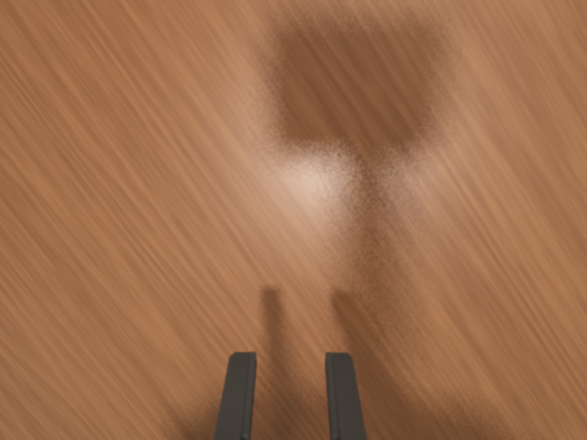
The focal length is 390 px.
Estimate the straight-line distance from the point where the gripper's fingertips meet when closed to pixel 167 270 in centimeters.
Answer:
6.7

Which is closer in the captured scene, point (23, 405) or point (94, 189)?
point (94, 189)

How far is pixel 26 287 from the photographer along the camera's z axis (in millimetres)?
155

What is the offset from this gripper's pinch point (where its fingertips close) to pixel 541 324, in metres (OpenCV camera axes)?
(0.085, 0.001, 0.033)

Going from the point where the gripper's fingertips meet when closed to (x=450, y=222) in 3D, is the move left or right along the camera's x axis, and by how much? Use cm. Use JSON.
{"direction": "right", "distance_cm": 5.2}

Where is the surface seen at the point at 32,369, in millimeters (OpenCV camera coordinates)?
(-108, 62, 163)

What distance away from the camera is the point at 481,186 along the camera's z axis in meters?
0.126

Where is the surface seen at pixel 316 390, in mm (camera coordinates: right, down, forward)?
(9, 65, 149)

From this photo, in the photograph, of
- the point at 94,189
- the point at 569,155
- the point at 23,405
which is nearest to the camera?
the point at 569,155

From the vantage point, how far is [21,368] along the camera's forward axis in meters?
0.164

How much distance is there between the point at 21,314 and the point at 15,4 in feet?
0.376

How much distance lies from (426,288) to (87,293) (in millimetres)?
126

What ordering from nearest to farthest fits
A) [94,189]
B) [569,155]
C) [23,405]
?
[569,155]
[94,189]
[23,405]

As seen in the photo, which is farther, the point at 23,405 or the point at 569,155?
the point at 23,405

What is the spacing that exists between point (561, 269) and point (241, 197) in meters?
0.108

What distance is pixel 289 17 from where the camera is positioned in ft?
0.400

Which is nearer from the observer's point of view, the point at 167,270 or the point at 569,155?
the point at 569,155

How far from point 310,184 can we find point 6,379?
0.153 meters

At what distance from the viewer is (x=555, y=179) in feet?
0.402

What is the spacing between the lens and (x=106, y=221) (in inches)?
5.69

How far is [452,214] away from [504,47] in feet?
0.170

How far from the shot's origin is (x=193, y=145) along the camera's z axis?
5.29 inches

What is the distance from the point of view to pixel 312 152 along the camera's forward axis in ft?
0.427

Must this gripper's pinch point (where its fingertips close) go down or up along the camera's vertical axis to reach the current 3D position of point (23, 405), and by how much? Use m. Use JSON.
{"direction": "down", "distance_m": 0.044}

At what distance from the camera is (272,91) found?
0.127 meters

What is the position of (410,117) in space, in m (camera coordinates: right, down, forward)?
(0.037, -0.032, 0.124)

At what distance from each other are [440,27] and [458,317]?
3.70 inches
